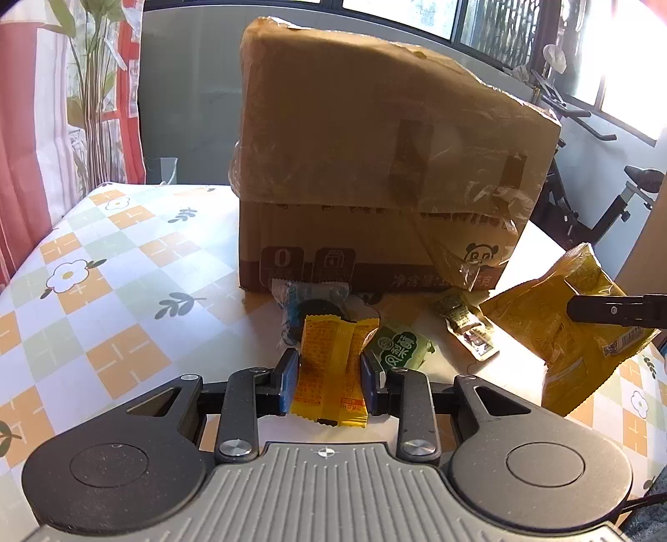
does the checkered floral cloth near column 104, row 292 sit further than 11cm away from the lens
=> yes
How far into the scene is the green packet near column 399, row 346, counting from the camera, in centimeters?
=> 23cm
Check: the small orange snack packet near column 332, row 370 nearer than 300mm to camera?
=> yes
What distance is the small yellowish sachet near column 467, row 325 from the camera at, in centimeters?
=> 27cm
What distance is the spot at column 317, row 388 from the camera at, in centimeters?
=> 14cm
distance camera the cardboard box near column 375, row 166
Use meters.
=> 0.21m
